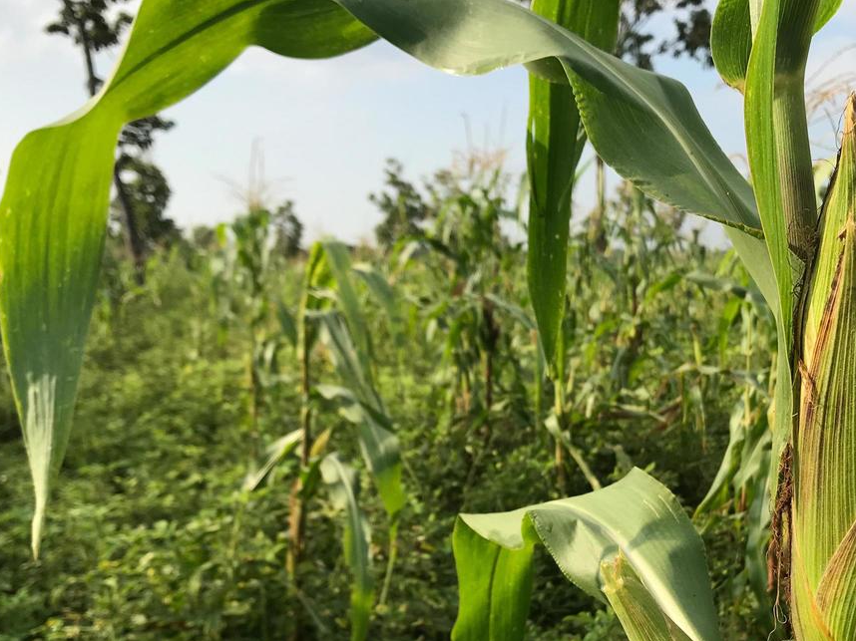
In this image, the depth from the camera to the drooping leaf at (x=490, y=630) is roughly 47.7 cm.
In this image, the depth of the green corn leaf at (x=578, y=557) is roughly 40.1 cm.
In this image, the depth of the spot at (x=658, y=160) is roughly 34.8 cm.
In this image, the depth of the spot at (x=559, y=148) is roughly 38.7 cm.
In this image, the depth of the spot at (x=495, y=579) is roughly 46.9 cm.
